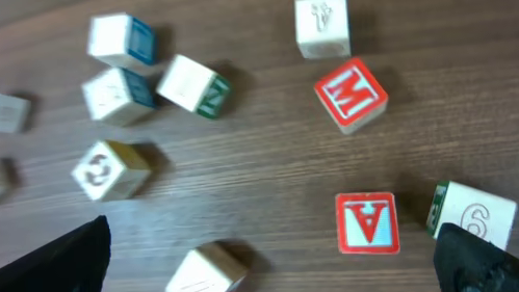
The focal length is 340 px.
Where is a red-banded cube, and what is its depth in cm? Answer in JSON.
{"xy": [353, 96], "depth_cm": 18.9}
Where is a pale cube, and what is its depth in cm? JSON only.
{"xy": [322, 19], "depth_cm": 20.4}
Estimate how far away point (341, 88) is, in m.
0.19
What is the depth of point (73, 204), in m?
0.26
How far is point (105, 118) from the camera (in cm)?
23.3
